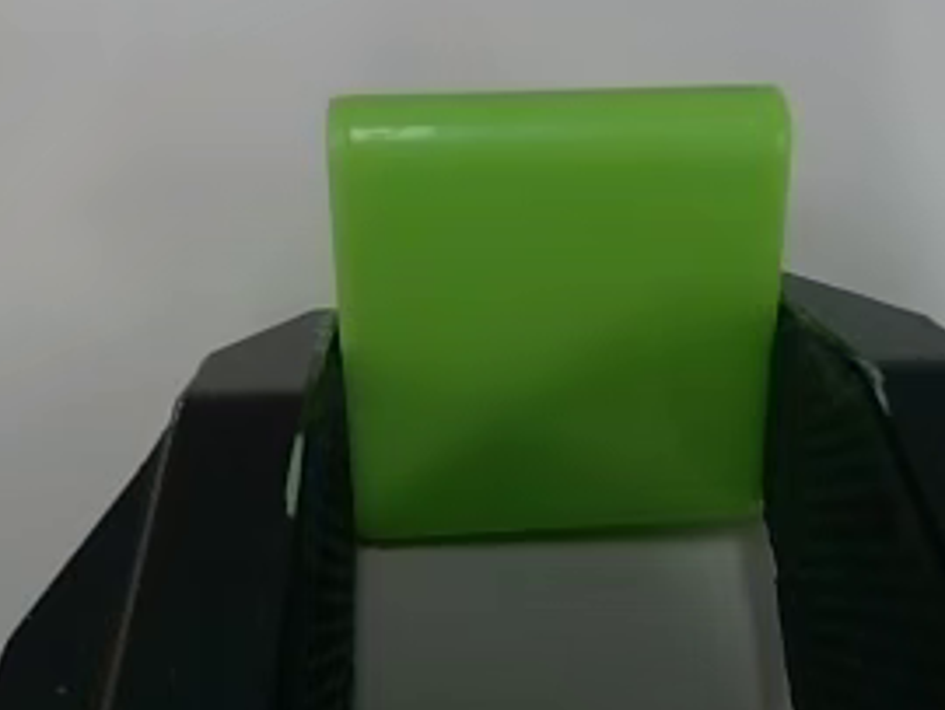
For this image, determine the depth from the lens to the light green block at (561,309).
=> About 0.087 meters from the camera.
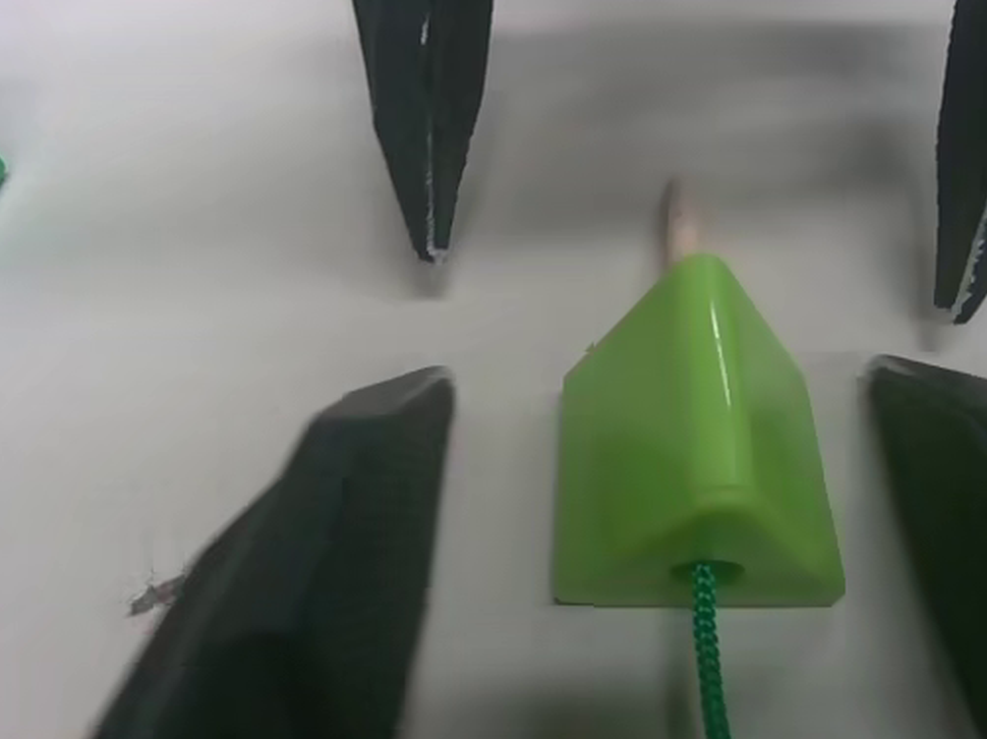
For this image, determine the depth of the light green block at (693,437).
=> About 0.076 meters from the camera.
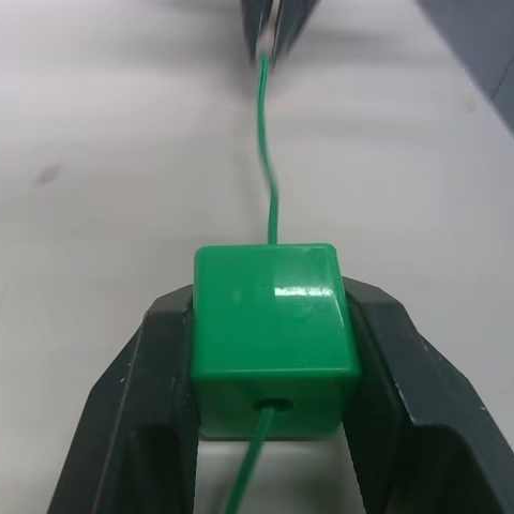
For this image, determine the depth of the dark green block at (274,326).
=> About 0.074 meters from the camera.
